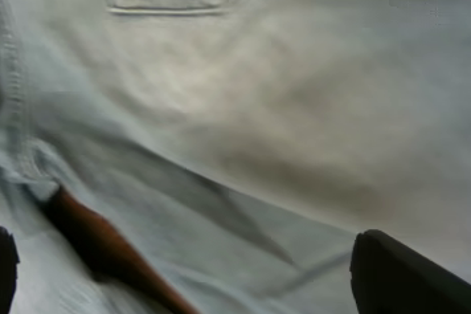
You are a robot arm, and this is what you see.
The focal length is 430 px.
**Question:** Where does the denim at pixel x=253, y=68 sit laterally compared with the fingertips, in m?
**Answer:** right: 0.036 metres

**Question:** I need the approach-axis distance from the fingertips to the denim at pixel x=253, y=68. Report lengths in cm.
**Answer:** around 13.9 centimetres

